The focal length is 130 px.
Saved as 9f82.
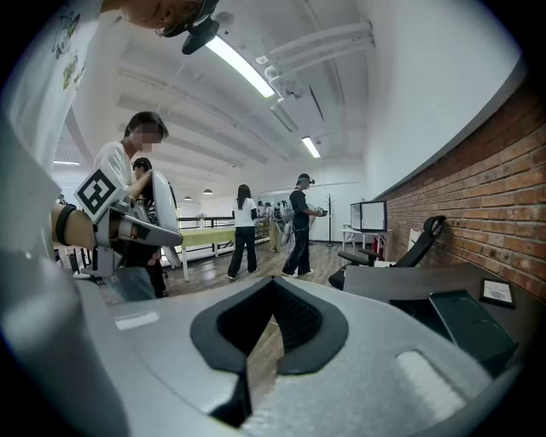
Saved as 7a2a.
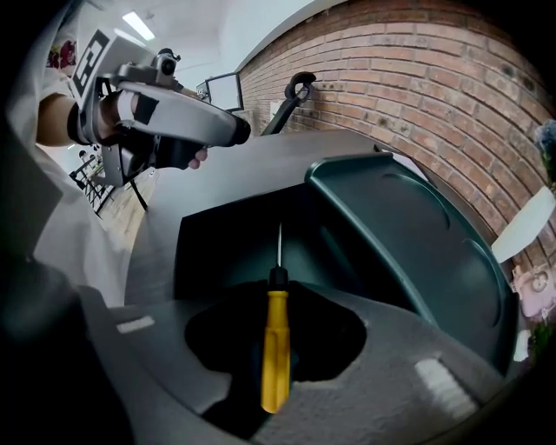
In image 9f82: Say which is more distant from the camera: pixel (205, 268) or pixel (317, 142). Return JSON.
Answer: {"result": "pixel (317, 142)"}
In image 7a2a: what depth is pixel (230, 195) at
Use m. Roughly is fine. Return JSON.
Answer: {"result_m": 0.2}
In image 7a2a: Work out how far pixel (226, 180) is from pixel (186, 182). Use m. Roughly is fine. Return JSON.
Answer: {"result_m": 0.1}
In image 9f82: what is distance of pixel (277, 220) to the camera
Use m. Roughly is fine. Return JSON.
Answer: {"result_m": 3.4}
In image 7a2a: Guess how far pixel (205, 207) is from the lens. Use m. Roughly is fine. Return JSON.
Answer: {"result_m": 0.2}
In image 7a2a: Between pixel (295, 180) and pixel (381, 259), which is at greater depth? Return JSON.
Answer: {"result": "pixel (295, 180)"}
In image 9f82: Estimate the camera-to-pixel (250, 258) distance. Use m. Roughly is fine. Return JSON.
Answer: {"result_m": 2.1}
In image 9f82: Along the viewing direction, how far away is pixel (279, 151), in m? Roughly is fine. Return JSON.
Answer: {"result_m": 4.0}
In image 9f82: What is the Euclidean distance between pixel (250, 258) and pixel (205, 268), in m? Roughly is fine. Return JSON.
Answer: {"result_m": 1.0}
